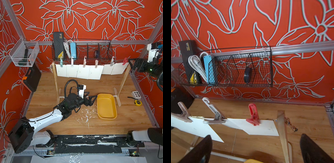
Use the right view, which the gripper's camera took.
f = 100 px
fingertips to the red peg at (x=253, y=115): 7.7 cm
